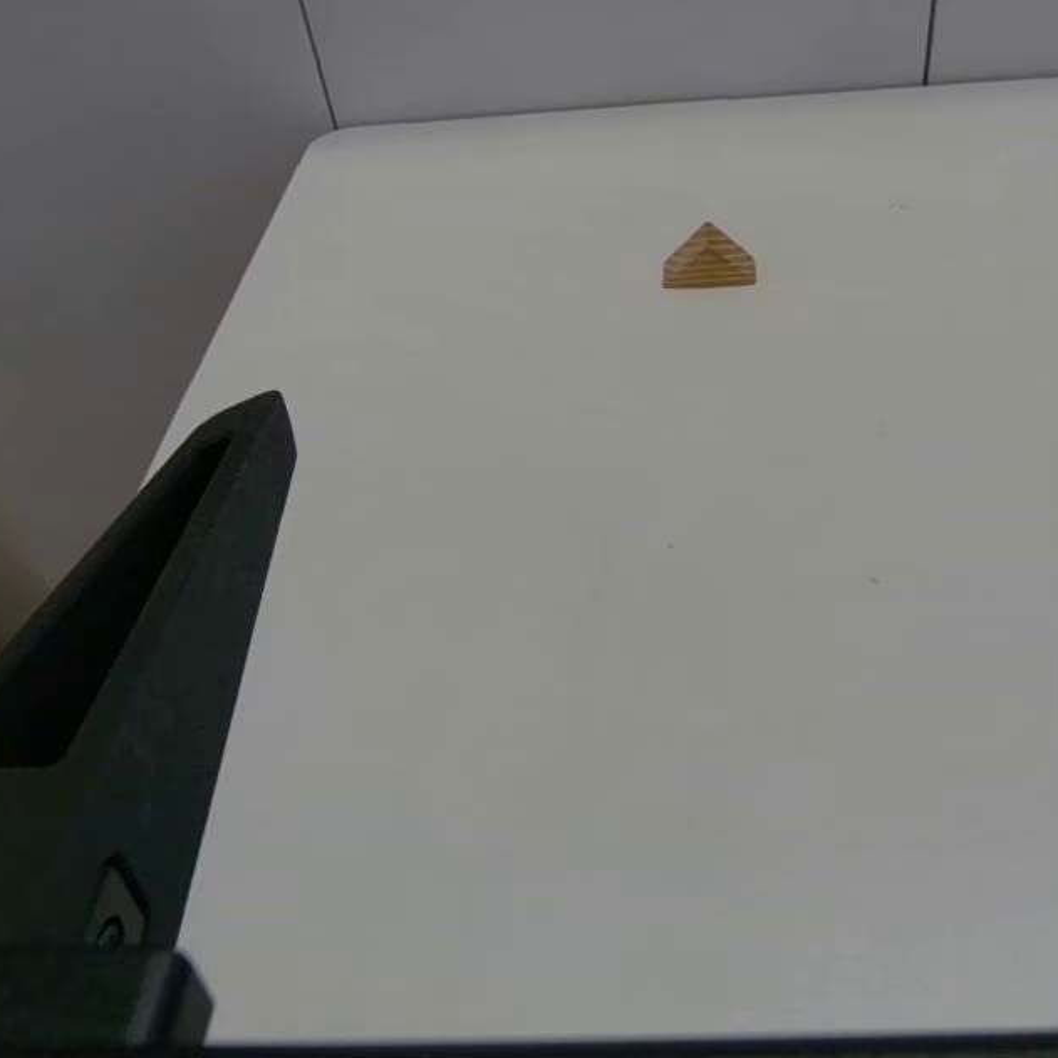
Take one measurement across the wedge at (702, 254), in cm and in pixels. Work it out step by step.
True size: about 4.3 cm
Endpoints: (670, 256), (752, 253)
Apparent size = sqrt((752 - 670)^2 + (256 - 253)^2) = 82 px
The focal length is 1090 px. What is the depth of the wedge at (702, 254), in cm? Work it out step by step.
Depth = focal length * true size / apparent size = 1090 * 4.3 / 82 = 57.2 cm
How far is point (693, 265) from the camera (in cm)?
56.0
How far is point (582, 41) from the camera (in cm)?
69.4
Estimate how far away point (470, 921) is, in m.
0.324
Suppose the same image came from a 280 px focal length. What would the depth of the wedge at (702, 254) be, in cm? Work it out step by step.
Depth = focal length * true size / apparent size = 280 * 4.3 / 82 = 14.7 cm
